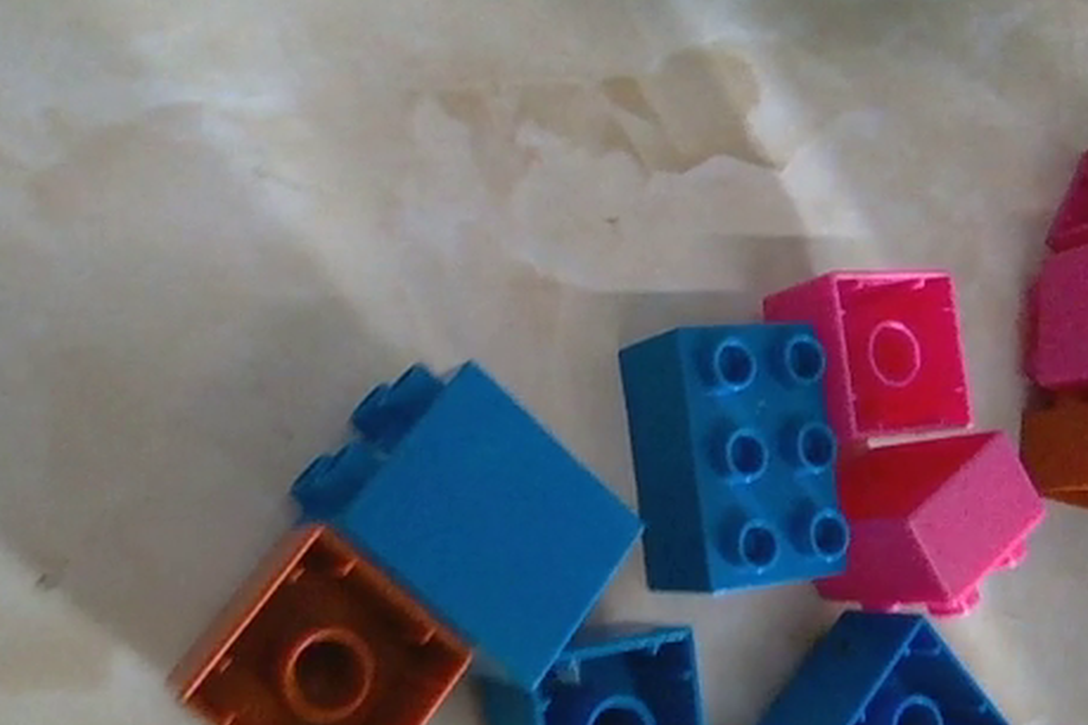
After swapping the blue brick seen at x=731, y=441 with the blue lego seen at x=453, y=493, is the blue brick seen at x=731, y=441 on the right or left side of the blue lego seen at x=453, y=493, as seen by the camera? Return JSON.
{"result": "left"}
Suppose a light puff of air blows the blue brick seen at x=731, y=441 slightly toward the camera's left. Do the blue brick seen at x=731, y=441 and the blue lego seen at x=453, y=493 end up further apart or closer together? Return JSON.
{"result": "closer together"}
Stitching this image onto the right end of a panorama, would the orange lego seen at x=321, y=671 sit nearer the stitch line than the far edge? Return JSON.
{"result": "yes"}
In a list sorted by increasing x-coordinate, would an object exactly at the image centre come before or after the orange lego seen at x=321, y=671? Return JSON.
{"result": "after"}
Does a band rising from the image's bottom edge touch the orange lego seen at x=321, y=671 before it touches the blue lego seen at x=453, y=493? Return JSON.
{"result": "yes"}
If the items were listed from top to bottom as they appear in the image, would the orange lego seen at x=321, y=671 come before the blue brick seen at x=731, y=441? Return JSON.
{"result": "no"}
